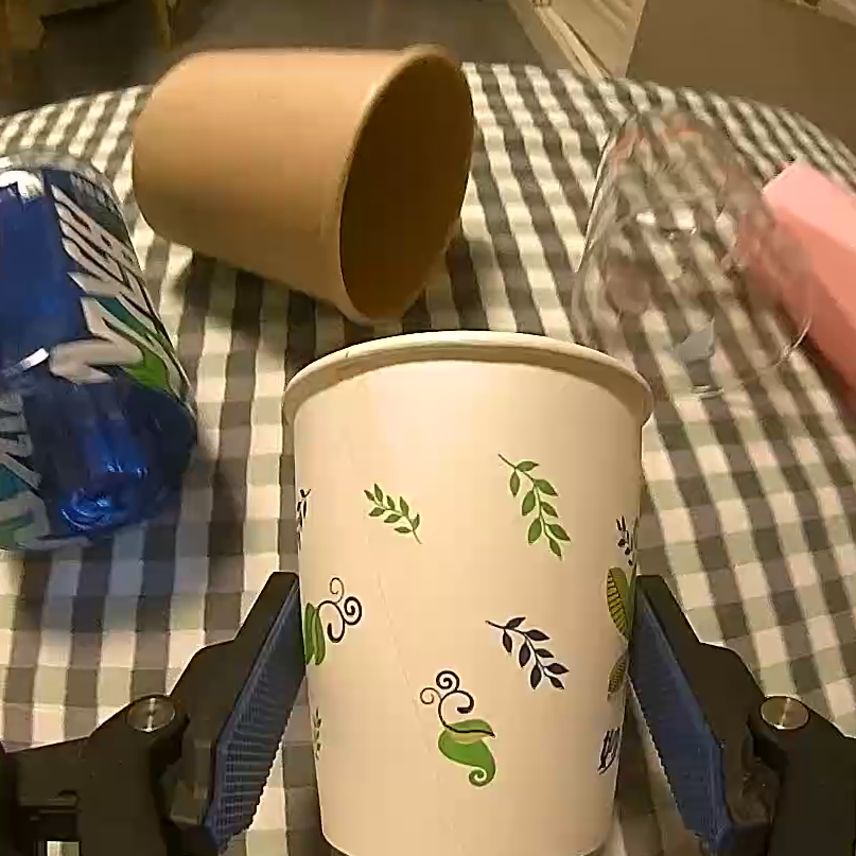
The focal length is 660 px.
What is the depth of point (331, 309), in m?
0.212
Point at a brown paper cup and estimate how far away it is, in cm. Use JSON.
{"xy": [320, 172], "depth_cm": 15.0}
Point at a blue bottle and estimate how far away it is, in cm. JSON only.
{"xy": [67, 401], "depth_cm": 11.6}
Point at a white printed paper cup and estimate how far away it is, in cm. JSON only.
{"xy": [468, 473], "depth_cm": 8.7}
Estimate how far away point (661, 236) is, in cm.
25.6
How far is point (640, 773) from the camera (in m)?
0.135
